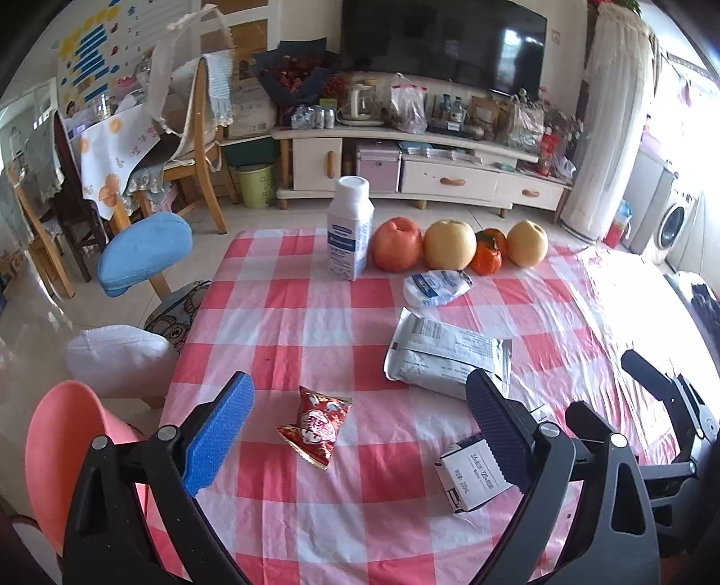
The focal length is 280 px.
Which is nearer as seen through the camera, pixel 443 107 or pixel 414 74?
pixel 414 74

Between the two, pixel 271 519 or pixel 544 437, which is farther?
pixel 271 519

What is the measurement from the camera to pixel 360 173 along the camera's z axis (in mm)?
1259

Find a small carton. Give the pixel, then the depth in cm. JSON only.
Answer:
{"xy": [472, 477], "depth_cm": 17.6}

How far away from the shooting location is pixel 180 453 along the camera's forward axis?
2.38 inches

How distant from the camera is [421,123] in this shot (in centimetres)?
113.2

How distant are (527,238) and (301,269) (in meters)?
0.365

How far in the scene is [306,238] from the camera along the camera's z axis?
1.488 ft

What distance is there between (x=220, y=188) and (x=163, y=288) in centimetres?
114.4

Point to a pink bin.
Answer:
[58, 441]

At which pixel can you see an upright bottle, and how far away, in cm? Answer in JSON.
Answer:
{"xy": [349, 229], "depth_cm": 32.5}

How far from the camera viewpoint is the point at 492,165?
50.89 inches

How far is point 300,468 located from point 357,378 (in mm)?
109

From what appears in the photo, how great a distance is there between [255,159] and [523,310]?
1419 millimetres

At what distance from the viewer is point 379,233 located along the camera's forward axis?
0.374m

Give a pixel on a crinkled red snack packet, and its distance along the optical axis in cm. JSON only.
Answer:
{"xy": [317, 423], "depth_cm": 21.3}

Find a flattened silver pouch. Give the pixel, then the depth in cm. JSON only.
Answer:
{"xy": [443, 355], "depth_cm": 27.2}

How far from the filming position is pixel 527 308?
0.359 metres

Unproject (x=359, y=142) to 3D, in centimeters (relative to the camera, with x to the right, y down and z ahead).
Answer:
(-1.0, -76.9, 122.7)

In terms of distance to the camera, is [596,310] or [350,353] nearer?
[350,353]

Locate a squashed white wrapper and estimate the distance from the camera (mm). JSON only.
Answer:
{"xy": [436, 288], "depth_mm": 345}

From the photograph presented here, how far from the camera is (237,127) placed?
1.155 metres

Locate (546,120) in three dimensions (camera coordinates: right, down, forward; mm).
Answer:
(1158, -1111, 1182)
